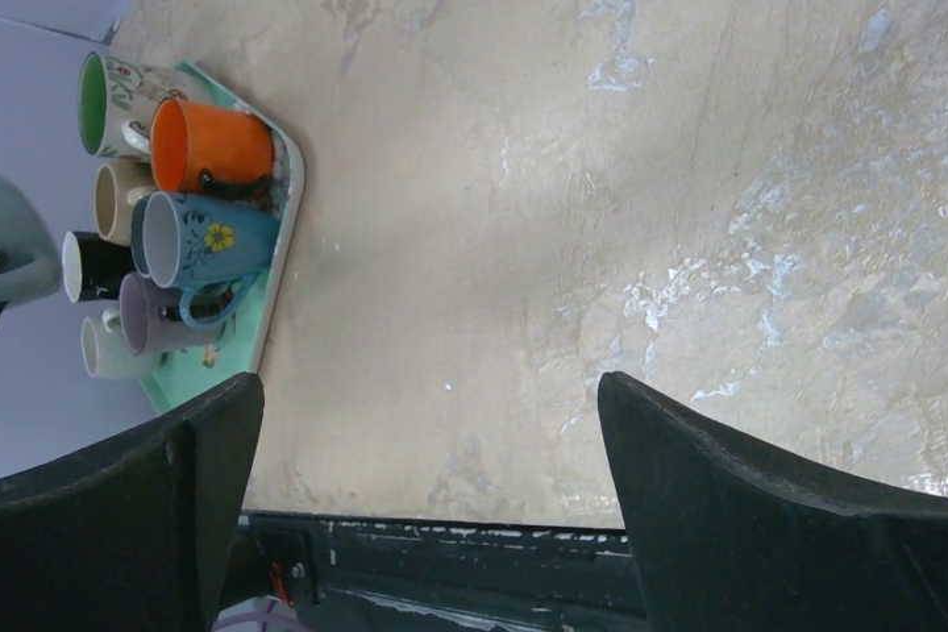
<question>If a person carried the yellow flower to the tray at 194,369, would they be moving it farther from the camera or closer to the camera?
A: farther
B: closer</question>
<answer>A</answer>
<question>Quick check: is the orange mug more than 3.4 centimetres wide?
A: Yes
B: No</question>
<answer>A</answer>
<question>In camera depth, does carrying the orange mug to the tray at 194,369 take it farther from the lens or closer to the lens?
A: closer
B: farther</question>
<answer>B</answer>
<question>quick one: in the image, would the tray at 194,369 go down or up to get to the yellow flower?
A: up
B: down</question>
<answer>A</answer>
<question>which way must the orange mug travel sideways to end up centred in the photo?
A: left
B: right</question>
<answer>B</answer>
